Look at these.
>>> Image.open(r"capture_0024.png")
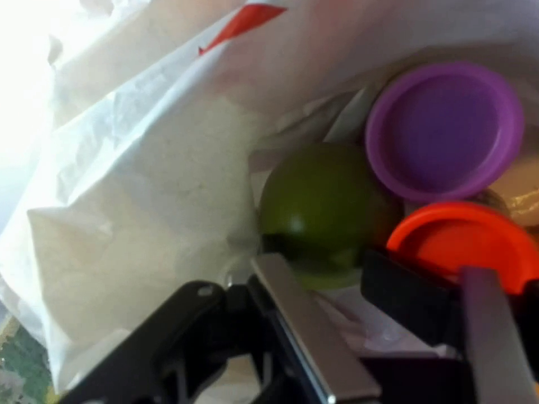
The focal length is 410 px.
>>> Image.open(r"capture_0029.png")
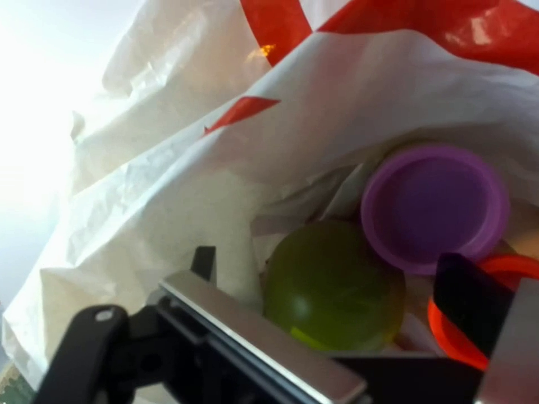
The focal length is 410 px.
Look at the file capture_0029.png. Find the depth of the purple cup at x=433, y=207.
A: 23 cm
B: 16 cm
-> B
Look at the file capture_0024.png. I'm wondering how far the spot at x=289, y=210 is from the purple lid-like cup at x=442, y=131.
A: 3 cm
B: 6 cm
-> B
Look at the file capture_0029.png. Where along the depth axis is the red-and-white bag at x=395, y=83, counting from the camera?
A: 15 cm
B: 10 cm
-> A
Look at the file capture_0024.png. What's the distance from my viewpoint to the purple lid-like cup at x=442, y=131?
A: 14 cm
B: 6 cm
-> A
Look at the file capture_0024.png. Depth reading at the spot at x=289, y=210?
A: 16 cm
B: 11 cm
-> A
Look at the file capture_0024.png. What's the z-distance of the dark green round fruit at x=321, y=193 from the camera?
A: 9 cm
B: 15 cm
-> B
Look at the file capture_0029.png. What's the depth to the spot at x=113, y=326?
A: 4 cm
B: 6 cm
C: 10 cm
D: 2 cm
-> C
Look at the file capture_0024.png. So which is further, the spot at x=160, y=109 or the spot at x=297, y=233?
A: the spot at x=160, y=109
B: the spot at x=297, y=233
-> B
